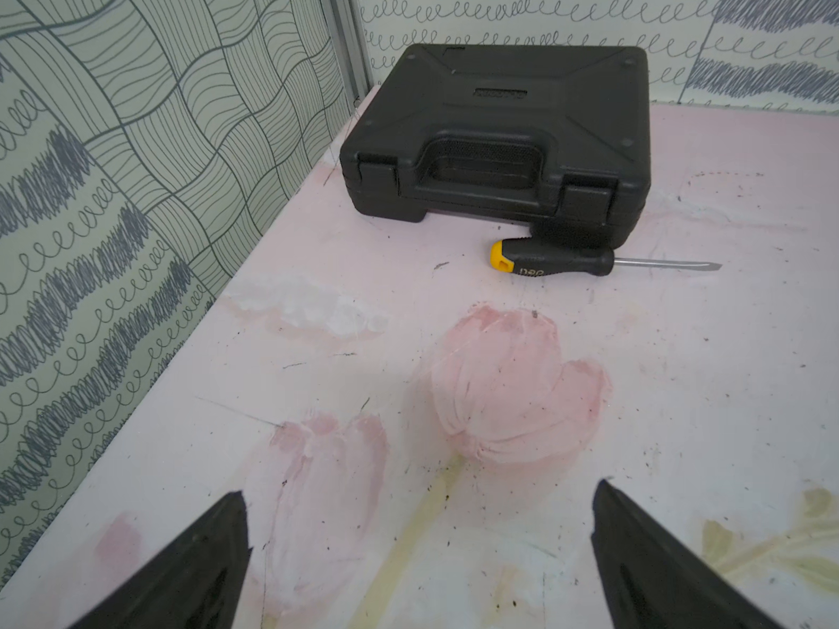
Q1. Relative to the hand, does the screwdriver fall on the left or right?
A1. right

Q2. Aligning with the black hard case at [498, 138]. Lateral correction? Vertical correction? Use centimetres. Round it.
A2. right 6, up 7

Q3. How far forward must the end effector still travel before its fingertips draw even with the screwdriver? Use centimetres. Round it. Just the number.
A3. 18

Q4. How far does the hand have to reach forward to get level with the black hard case? Use centimetres. Round it. Just the number.
A4. 23

